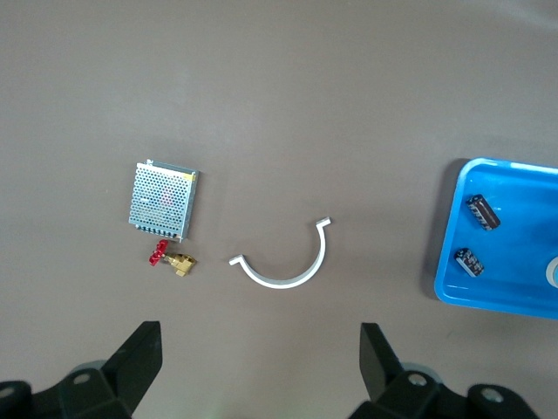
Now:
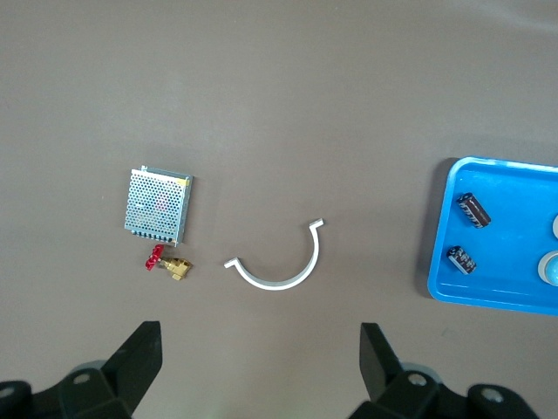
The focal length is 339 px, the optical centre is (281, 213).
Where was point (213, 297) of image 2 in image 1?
[216, 294]
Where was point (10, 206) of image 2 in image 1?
[13, 198]
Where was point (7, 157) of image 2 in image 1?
[10, 148]
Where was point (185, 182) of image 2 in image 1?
[191, 176]
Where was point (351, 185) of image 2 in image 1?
[360, 184]
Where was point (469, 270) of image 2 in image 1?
[477, 272]
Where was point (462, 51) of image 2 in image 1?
[476, 49]
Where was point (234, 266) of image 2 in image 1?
[238, 263]
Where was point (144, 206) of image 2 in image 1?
[149, 200]
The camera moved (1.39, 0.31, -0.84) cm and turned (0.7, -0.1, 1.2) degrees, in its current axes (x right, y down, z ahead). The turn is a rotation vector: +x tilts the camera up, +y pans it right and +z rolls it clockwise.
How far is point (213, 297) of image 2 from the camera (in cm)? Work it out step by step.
Match in image 1: (216, 294)
Lens distortion: small
Corrected for the turn = (216, 294) rotated by (-0.7, 0.1, -1.2) degrees = (218, 300)
Disparity in x = 218 - 213 = 5 px, too small to triangulate
Depth by eye ~ 65.8 cm
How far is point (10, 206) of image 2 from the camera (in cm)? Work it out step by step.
Match in image 1: (13, 198)
Lens distortion: small
Corrected for the turn = (13, 198) rotated by (-0.7, 0.1, -1.2) degrees = (14, 208)
Disparity in x = 14 - 10 = 4 px, too small to triangulate
Depth by eye ~ 64.6 cm
